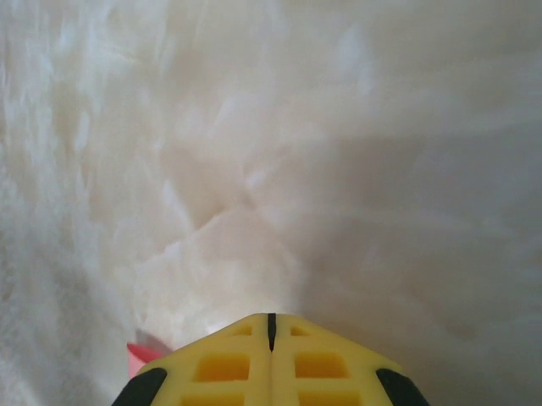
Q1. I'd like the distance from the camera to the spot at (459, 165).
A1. It's about 7.2 cm away.

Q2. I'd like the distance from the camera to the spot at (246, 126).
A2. It's about 10.9 cm away.

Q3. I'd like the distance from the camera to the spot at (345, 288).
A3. It's about 9.1 cm away.

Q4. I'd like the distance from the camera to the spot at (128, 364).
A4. It's about 16.2 cm away.

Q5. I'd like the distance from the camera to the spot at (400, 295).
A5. It's about 8.2 cm away.

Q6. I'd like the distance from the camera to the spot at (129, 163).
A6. It's about 15.4 cm away.

